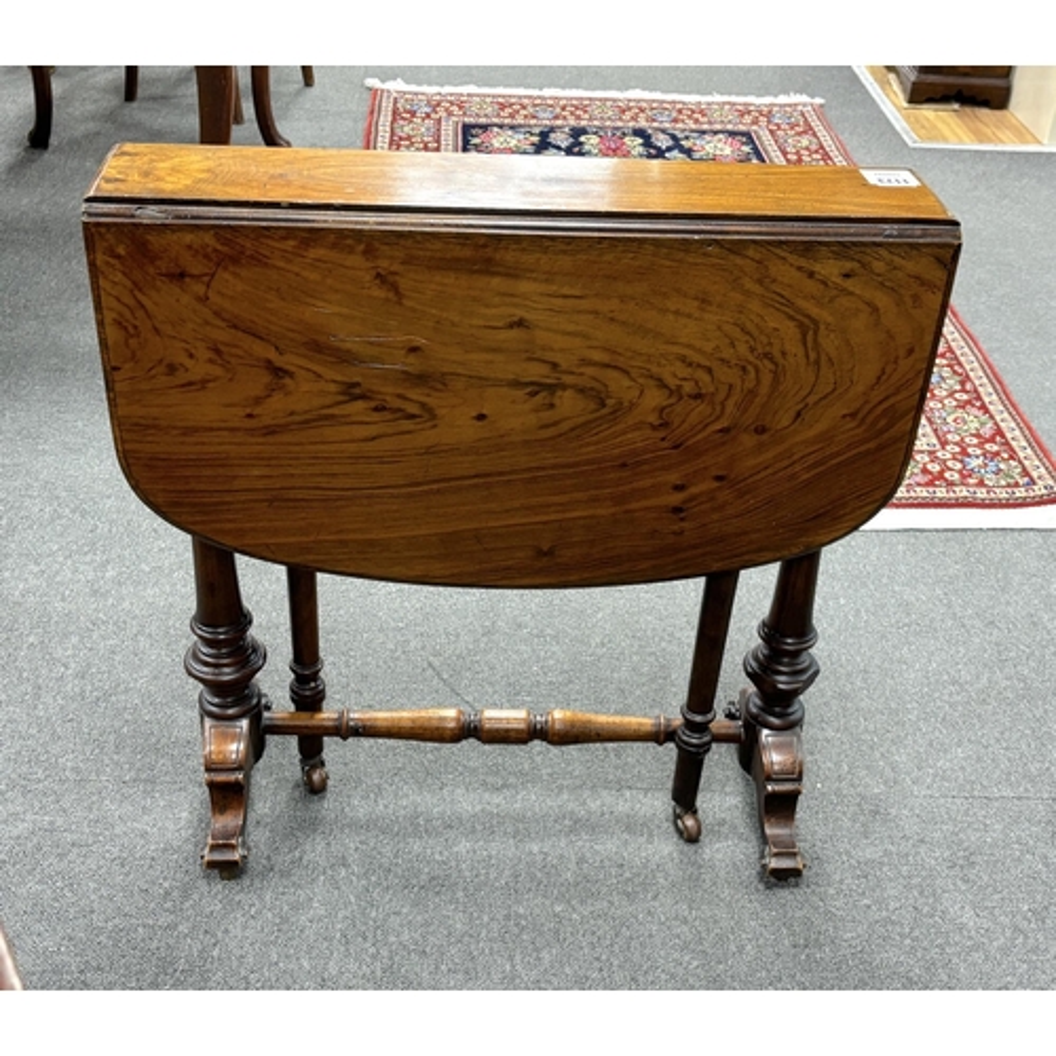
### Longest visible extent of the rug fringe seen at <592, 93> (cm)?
90.4 centimetres

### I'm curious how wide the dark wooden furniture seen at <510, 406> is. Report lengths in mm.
687 millimetres

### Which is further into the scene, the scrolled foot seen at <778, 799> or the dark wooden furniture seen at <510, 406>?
the scrolled foot

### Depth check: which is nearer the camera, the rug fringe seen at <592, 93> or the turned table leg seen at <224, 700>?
the turned table leg

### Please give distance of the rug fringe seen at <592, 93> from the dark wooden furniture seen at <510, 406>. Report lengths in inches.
96.9 inches

